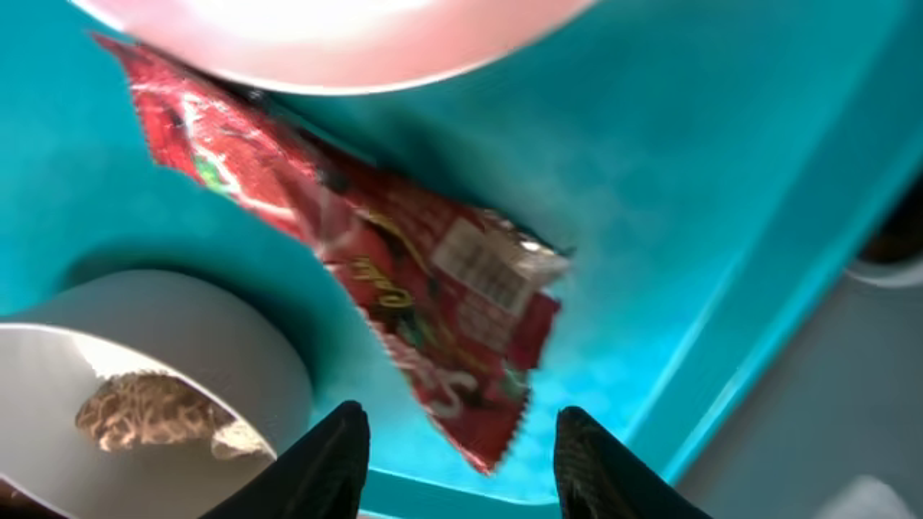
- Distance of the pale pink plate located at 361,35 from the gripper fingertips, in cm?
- 8.9 cm
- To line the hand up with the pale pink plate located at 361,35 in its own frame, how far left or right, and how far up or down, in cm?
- left: 2.2 cm, then up: 7.2 cm
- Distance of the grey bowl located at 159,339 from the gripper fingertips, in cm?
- 9.7 cm
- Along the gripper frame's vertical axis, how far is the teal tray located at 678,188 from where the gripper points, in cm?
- up: 3.2 cm
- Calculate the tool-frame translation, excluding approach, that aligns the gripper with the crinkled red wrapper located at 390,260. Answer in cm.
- left: 1.7 cm, then up: 2.2 cm
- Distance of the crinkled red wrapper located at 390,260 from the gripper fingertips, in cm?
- 4.2 cm
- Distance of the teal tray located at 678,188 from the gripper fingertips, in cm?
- 9.1 cm
